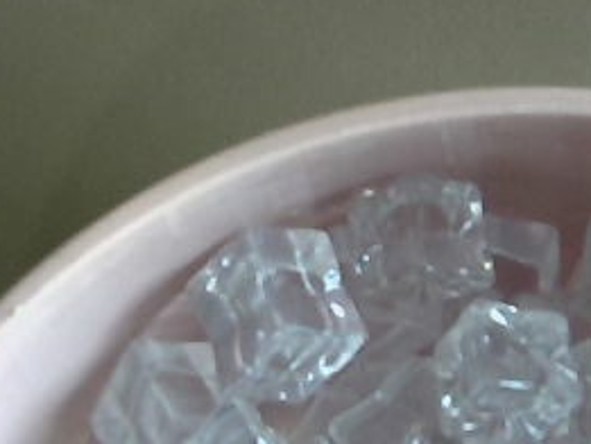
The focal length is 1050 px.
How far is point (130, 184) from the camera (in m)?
0.237
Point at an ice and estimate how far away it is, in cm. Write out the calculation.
Pixel: (275, 304)
Edges: (212, 340), (343, 288)
Size in the image = sqrt((343 - 212)^2 + (340 - 288)^2) = 141 px
Real size: about 2.5 cm
Depth = focal length * real size / size in the image = 1050 * 2.5 / 141 = 18.6 cm
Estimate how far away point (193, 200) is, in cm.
13.9
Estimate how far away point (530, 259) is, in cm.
18.3
